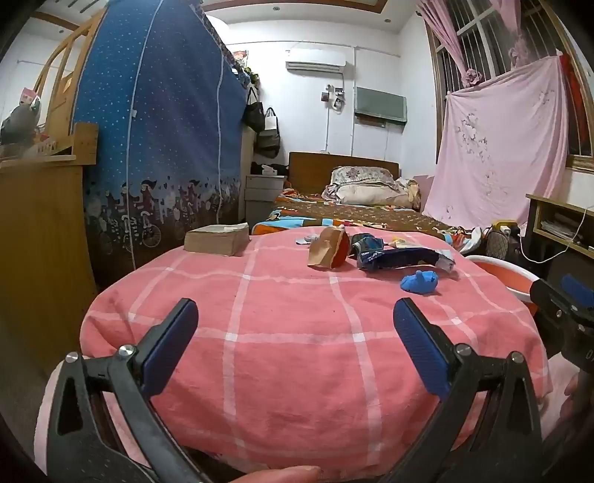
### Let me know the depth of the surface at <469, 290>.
The surface at <469, 290> sits about 234 mm away.

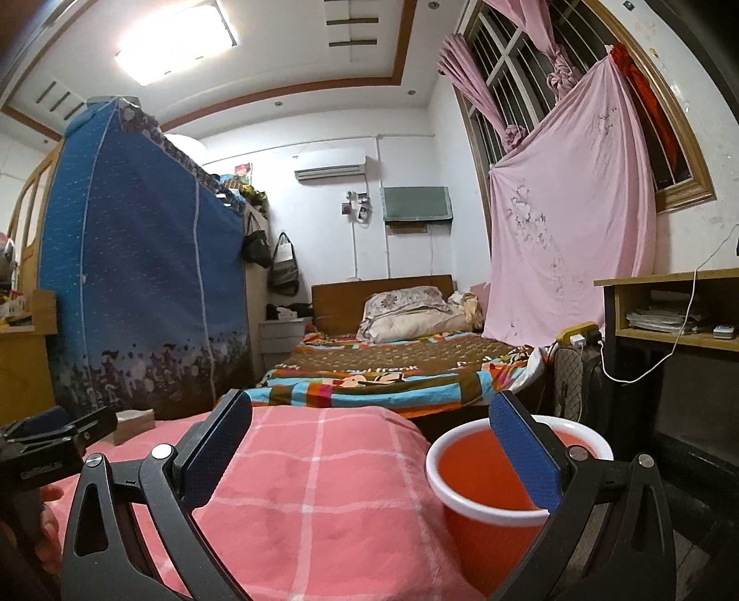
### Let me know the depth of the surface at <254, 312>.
The surface at <254, 312> sits about 2345 mm away.

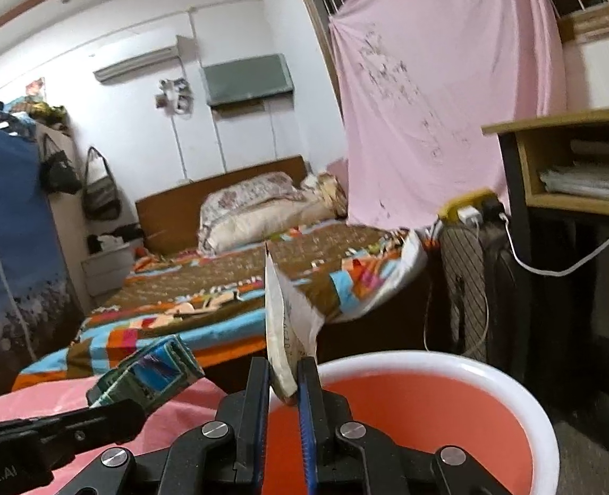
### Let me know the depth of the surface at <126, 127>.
The surface at <126, 127> sits about 2366 mm away.

